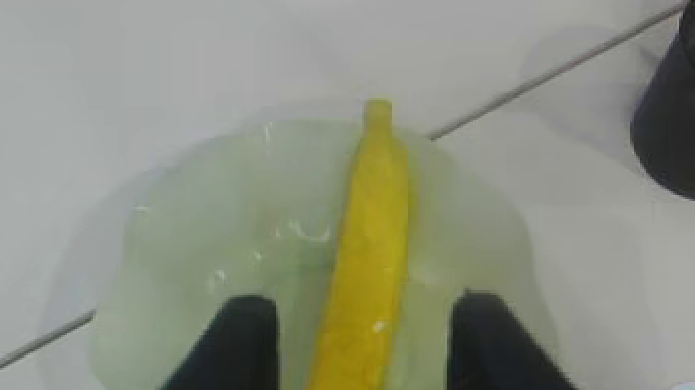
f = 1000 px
Relative to the hand, does the pale green plate @ <242, 218> fall on the left or right? Use a full sentence. Answer: To reach the pale green plate @ <242, 218>, the hand has to go left.
Do you know how far the fingertips are from the yellow banana @ <358, 321>? Use a full sentence. Answer: The yellow banana @ <358, 321> sits 38.1cm from the gripper's fingertips.
Looking down the gripper's axis, how far ahead of the tips is the pale green plate @ <242, 218>? Use a full sentence. Answer: The forward distance from the fingertips along the tool axis to the pale green plate @ <242, 218> is 37.5cm.
